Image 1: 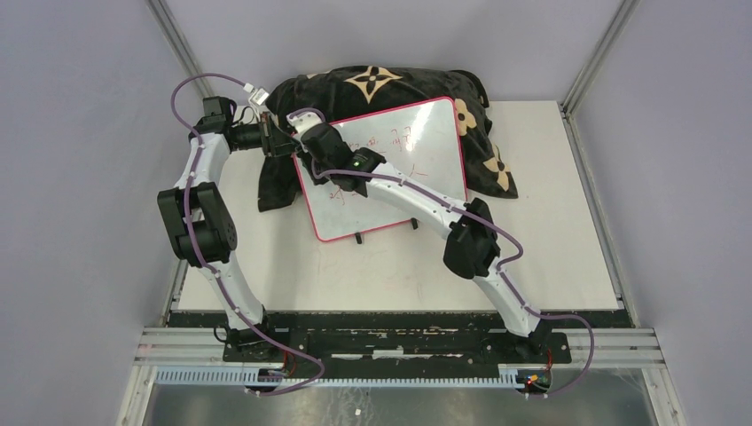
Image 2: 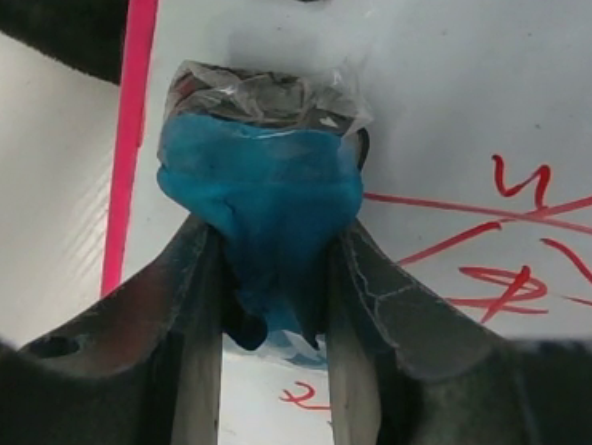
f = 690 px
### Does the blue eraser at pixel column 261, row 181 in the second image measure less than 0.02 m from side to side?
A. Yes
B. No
B. No

